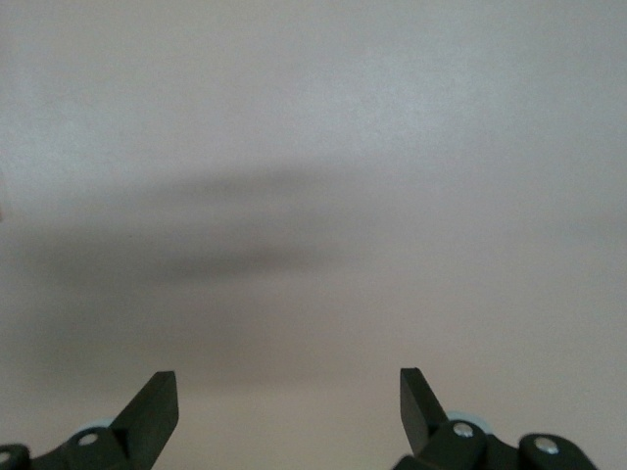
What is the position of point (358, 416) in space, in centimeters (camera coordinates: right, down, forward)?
(6.5, 27.9, 58.3)

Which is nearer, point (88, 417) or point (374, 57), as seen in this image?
point (374, 57)

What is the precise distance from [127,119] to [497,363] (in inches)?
24.04

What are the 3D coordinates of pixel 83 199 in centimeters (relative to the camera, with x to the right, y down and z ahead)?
(-31.4, -5.0, 50.9)

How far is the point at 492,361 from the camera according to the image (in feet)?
1.81

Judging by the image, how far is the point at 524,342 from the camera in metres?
0.54

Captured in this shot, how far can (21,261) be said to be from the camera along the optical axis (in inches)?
21.08

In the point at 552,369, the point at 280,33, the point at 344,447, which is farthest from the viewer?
the point at 344,447

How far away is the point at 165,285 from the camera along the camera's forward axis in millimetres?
538

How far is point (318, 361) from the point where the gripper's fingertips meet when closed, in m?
0.42

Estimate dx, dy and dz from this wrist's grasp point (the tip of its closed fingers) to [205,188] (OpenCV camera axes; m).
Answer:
(-0.135, -0.123, 0.336)

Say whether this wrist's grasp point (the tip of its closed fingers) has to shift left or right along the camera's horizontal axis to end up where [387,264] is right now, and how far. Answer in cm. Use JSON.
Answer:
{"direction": "right", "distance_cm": 10.8}

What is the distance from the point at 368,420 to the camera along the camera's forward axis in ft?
1.92

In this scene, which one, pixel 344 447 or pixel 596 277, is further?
pixel 344 447

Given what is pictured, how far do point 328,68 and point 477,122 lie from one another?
19.5 cm

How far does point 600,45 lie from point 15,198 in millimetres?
765

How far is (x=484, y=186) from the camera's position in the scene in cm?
48.6

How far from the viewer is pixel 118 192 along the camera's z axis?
50.5 centimetres

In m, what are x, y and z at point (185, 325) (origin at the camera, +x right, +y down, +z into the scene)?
(-0.191, 0.130, 0.553)

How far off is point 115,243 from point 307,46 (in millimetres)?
366

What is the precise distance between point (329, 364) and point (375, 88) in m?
0.39

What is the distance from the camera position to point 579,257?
0.51 metres

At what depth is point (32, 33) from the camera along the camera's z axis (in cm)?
45.8

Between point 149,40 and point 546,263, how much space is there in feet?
1.92

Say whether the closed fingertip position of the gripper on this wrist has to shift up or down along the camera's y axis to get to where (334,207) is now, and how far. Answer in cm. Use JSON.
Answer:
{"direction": "up", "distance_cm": 9.8}

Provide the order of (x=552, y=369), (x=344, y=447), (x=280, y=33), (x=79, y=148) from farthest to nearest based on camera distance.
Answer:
(x=344, y=447), (x=552, y=369), (x=79, y=148), (x=280, y=33)

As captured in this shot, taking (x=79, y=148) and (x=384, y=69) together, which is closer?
(x=384, y=69)
